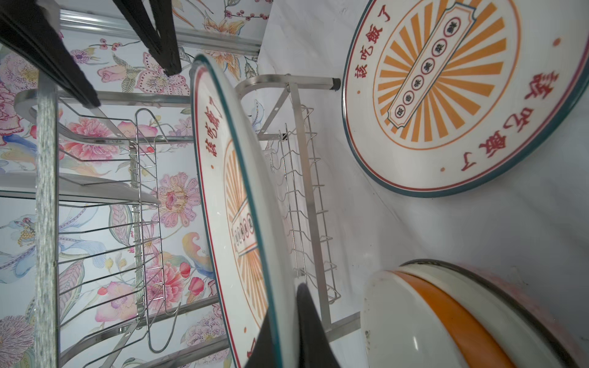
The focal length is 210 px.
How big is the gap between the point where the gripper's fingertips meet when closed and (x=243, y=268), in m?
0.081

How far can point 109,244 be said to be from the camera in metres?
0.529

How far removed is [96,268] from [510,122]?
2.521 feet

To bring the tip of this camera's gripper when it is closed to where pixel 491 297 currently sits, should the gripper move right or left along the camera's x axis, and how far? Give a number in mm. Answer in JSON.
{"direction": "right", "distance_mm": 105}

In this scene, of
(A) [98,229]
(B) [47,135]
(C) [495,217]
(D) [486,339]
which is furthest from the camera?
(A) [98,229]

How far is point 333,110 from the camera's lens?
0.330 m

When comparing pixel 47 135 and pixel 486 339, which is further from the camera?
pixel 47 135

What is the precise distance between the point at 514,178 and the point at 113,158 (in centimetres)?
77.1

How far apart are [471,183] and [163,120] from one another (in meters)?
0.729

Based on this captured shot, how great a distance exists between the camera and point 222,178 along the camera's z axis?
18.4cm

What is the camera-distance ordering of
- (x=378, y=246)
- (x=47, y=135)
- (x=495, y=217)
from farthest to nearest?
(x=378, y=246) > (x=47, y=135) > (x=495, y=217)

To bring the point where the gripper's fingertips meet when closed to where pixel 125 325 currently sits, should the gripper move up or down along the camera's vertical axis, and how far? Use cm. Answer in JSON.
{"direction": "down", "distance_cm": 18.5}

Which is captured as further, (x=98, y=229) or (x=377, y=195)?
(x=98, y=229)

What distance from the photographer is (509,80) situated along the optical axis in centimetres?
14.0

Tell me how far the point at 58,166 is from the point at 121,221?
1.481ft

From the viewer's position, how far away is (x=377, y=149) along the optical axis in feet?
0.811

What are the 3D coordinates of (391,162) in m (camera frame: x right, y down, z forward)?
(0.113, -0.017, 0.233)

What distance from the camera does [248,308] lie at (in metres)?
0.158

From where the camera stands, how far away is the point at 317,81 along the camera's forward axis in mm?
298

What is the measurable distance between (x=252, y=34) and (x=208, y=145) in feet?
2.301

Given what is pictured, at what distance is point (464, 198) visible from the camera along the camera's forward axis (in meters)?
0.171

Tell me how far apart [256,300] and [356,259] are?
0.205 metres

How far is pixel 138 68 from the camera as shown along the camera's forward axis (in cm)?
62.6

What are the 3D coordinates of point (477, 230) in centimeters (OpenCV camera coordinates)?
(14.8, 3.9, 16.4)

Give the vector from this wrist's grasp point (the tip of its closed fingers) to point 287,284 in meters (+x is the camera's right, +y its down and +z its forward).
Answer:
(0.000, -0.021, -0.032)

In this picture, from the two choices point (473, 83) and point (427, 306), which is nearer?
point (427, 306)

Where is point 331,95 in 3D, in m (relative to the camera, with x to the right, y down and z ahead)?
(0.065, -0.125, 0.333)
